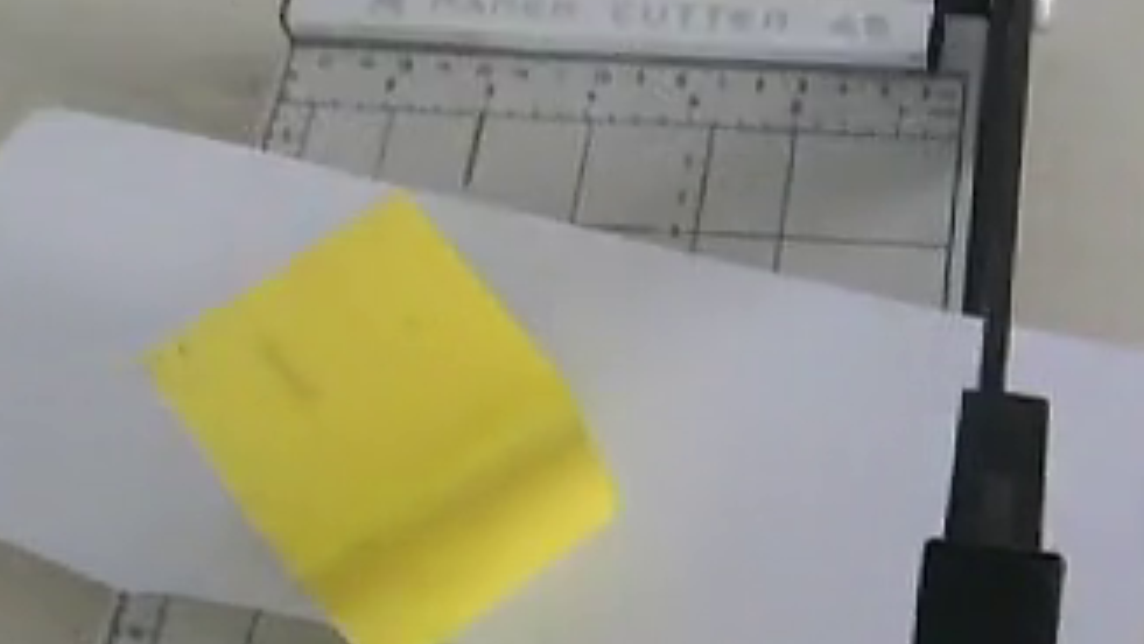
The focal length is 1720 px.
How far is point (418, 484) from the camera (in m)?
0.32
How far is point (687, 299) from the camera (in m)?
0.40
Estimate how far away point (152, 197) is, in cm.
42.8
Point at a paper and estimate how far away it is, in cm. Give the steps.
Position in the image: (386, 425)
Edges: (277, 274), (511, 592)
Apparent size = √((511 - 277)² + (592 - 274)²) = 395 px
Real size ≈ 8.2 cm
Depth = focal length × real size / apparent size = 1720 × 8.2 / 395 = 35.7 cm
